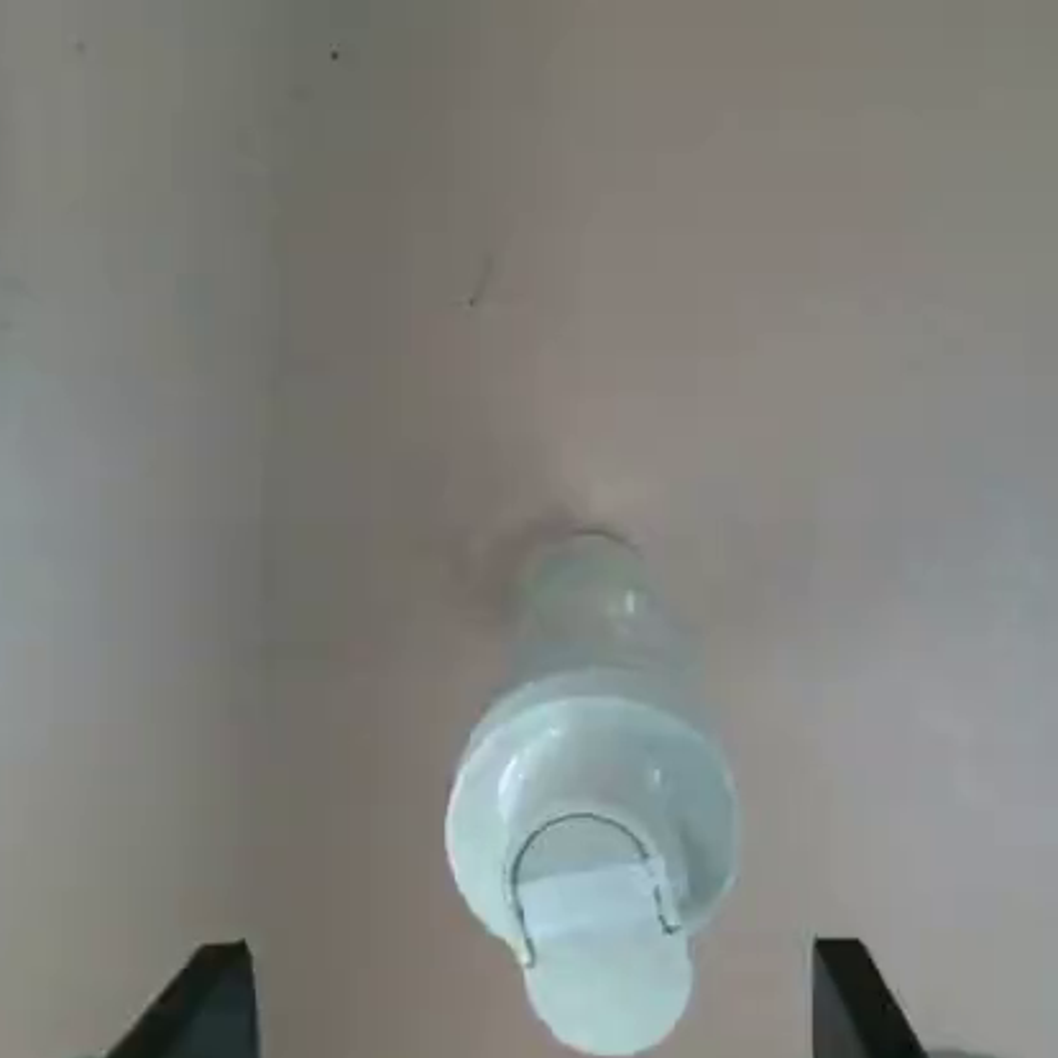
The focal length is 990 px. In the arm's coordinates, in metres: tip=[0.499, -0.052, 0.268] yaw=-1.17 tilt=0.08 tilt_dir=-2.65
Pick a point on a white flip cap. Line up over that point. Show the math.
White flip cap: at (594, 862)
Spot straight below the gripper: (545, 912)
Offset right in the picture ~ 0.009 m
Offset up in the picture ~ 0.007 m
Picture right, in the arm's axes = (cos(yaw), sin(yaw)) = (cos(-1.17), sin(-1.17)) = (0.390, -0.921)
Picture up, in the arm's axes = (-sin(yaw), cos(yaw)) = (0.921, 0.390)
Move = offset right * picture right + offset up * picture up = 0.009 * (0.390, -0.921) + 0.007 * (0.921, 0.390) = (0.010, -0.006) m
Goal = tip + move = (0.499, -0.052) + (0.010, -0.006) = (0.509, -0.058) m
Length of the move = sqrt(0.010**2 + (-0.006)**2) = 0.012 m
Lined up before moving (within 0.02 m)? 0.012 < 0.02, so yes
